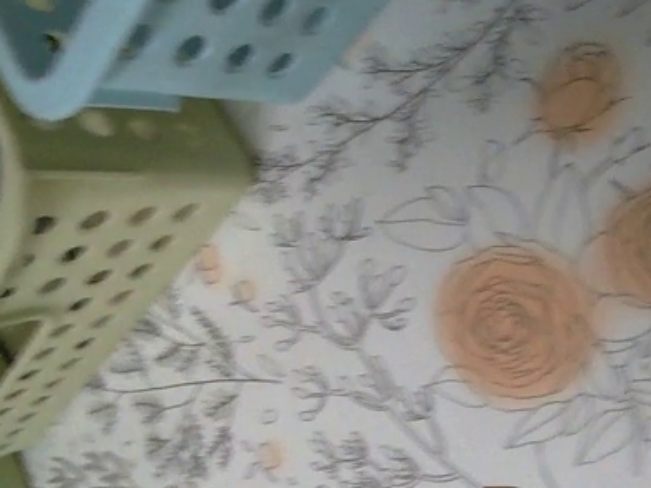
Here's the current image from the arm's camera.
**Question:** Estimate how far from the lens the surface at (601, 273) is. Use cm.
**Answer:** 14.6 centimetres.

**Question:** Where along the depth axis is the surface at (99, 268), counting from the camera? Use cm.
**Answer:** 19.0 centimetres.

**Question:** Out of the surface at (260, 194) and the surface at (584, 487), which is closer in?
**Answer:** The surface at (584, 487).

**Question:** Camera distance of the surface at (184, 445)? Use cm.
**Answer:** 23.8 centimetres.

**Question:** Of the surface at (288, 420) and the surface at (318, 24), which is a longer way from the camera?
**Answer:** The surface at (288, 420).

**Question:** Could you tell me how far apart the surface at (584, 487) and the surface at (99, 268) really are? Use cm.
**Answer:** 14.2 centimetres.

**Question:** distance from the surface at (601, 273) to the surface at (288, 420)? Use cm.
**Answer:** 10.7 centimetres.

